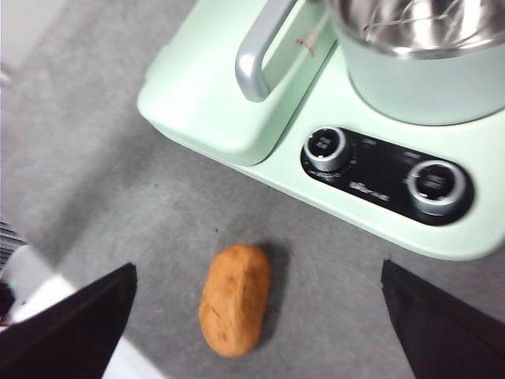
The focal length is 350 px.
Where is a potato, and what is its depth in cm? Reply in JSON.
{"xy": [237, 284], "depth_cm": 29.7}
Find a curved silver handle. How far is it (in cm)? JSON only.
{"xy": [262, 33], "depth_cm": 28.7}
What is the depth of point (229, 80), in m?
0.33
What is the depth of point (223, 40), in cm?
35.7
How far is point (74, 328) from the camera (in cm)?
8.8
